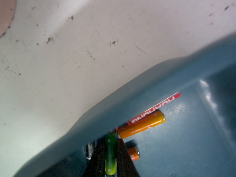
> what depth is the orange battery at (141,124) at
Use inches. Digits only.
3.5
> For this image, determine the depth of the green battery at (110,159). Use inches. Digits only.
3.4
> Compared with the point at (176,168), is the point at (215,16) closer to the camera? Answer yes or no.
Yes
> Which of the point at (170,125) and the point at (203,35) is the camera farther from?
point at (170,125)
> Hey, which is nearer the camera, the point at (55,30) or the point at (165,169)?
point at (55,30)
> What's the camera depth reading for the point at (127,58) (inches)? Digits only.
3.4
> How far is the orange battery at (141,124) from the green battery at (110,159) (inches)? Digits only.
1.5
